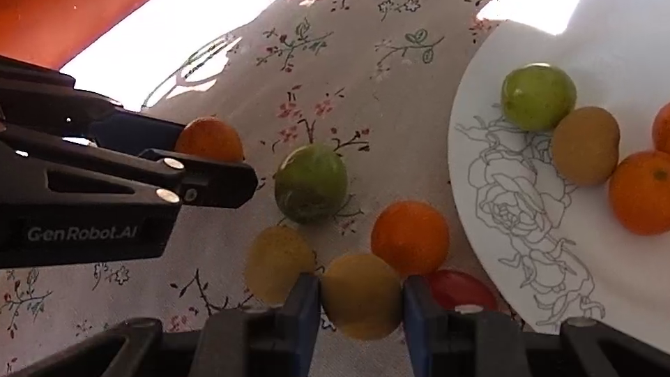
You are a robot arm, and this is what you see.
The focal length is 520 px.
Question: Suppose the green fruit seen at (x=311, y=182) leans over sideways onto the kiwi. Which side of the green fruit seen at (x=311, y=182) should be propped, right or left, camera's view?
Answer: Right

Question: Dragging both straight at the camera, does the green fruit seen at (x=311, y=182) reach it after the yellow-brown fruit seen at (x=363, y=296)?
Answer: Yes

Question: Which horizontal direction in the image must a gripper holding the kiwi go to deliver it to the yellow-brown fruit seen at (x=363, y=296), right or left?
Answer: Left

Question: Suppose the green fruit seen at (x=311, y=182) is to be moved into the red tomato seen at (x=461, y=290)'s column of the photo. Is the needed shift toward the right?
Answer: Yes

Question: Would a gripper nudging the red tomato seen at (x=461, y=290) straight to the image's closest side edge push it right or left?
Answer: Right

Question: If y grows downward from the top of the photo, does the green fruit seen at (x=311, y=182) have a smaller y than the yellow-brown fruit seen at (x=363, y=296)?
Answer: Yes

